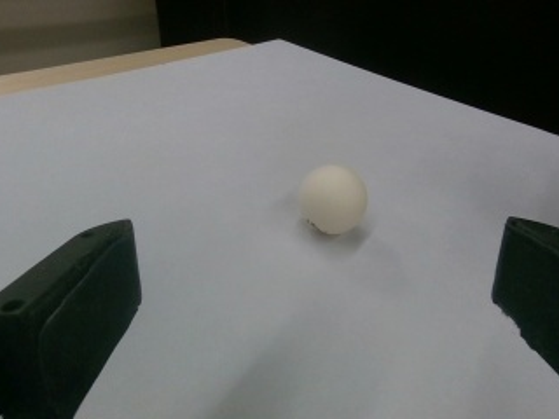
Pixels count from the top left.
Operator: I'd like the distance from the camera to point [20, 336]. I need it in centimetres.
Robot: roughly 5.1 cm
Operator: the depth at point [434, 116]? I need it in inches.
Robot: roughly 15.3 in
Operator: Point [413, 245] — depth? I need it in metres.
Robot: roughly 0.230 m
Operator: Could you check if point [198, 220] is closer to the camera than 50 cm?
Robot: yes
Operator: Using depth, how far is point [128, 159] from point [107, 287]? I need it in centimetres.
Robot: roughly 21.3 cm
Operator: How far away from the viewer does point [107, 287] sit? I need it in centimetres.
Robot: roughly 7.0 cm
